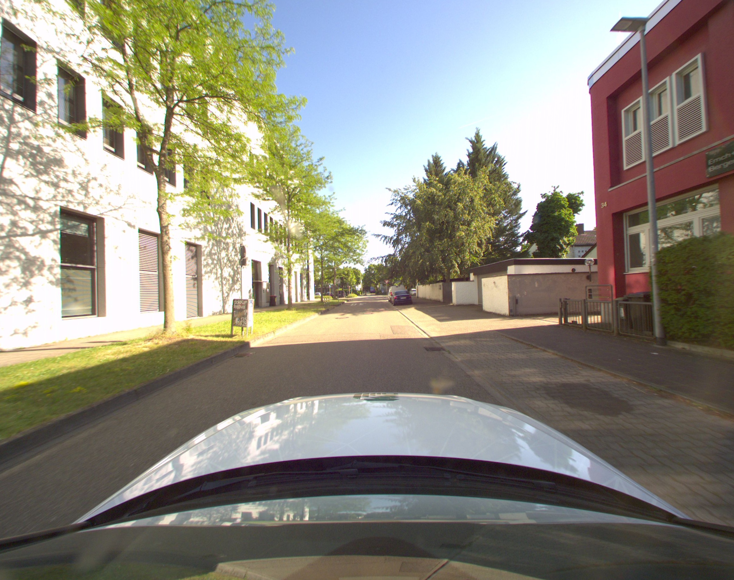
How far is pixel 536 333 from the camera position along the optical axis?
8178 mm

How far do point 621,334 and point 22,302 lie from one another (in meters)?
16.9

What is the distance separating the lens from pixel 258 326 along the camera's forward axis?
11.4m

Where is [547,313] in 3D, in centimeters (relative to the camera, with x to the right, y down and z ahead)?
(814, 114, 1277)

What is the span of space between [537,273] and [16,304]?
1864 centimetres

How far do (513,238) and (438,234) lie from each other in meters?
7.03

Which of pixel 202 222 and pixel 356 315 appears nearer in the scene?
pixel 202 222

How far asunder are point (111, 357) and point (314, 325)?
7574 millimetres

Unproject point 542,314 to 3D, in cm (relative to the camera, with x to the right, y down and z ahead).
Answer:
(790, 118, 1272)

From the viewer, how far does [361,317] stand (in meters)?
15.5

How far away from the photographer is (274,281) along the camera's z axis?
29019mm

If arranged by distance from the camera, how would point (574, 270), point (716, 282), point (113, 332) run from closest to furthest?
point (716, 282)
point (113, 332)
point (574, 270)

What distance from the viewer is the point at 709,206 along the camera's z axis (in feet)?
21.7

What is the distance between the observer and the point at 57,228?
29.8 feet

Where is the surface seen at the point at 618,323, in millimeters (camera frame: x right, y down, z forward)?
(7762, 1092, 8644)

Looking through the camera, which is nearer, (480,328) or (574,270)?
(480,328)

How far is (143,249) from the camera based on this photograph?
12.8 meters

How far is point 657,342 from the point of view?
599cm

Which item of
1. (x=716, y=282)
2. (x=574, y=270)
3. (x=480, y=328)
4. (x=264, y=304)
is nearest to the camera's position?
(x=716, y=282)

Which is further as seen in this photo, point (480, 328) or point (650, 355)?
point (480, 328)

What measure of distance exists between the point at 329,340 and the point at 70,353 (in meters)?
6.29

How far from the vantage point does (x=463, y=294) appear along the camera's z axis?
69.1 feet

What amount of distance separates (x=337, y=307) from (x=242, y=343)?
61.6 feet
